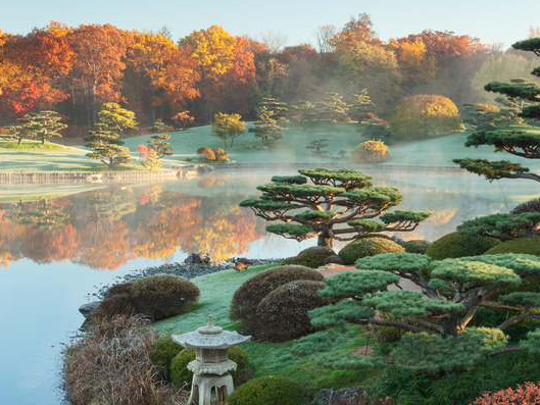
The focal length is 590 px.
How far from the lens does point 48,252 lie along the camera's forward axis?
15076 millimetres

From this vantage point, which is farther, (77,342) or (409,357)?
(77,342)

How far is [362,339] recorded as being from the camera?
23.5 ft

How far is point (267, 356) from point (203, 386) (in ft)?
4.93

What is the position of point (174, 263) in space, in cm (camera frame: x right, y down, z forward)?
(-231, 147, 1427)

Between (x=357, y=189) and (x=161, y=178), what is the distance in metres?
24.1

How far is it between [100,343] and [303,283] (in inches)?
108

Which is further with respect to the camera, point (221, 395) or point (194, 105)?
point (194, 105)

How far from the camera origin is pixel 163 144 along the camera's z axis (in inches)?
1474

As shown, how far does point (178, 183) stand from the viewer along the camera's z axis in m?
32.7

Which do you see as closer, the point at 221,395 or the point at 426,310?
the point at 426,310

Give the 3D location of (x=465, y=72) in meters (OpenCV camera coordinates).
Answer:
(18.58, -12.30, 56.69)

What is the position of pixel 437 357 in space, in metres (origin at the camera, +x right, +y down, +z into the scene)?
(1.47, 1.36, 5.23)

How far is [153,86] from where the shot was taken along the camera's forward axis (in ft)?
185

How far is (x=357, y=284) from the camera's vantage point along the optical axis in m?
5.42

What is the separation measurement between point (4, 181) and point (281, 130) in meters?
22.7

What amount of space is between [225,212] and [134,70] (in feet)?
129

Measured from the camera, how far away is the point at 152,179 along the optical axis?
113 ft

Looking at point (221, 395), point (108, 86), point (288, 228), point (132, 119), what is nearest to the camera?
point (221, 395)

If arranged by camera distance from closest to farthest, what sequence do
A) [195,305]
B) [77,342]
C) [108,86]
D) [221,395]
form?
1. [221,395]
2. [77,342]
3. [195,305]
4. [108,86]

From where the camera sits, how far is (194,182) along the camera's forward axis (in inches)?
1306

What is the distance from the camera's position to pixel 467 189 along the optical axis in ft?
92.0

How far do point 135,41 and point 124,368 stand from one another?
185 feet
